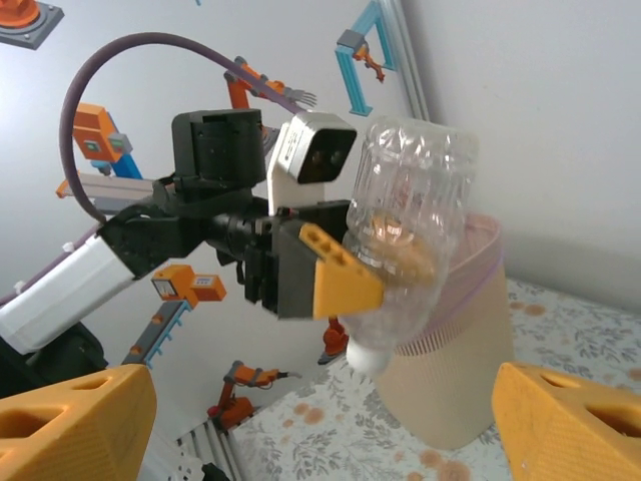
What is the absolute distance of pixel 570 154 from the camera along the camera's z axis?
735 millimetres

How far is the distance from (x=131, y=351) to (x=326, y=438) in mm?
407

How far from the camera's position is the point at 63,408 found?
70 millimetres

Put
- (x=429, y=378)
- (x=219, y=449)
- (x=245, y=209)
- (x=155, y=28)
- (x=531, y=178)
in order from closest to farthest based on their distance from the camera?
(x=245, y=209), (x=429, y=378), (x=155, y=28), (x=219, y=449), (x=531, y=178)

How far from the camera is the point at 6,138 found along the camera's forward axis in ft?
2.043

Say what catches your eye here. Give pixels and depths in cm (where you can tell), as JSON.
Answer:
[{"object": "clear bottle", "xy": [411, 210]}, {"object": "bin", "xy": [451, 401], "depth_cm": 57.4}]

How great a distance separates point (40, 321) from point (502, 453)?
0.611 meters

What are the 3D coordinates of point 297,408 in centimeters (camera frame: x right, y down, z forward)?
(-4.8, 34.0, 79.4)

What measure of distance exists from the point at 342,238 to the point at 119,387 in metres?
0.226

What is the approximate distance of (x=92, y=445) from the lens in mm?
71

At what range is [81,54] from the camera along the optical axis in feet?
2.106

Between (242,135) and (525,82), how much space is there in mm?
672

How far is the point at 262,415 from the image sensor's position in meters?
0.811

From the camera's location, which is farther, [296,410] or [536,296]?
[536,296]

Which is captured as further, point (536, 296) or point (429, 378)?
point (536, 296)

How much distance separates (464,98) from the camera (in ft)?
2.918

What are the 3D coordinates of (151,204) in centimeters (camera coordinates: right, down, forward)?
(-14.4, -2.9, 33.2)

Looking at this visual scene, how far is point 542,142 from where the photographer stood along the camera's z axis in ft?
2.534
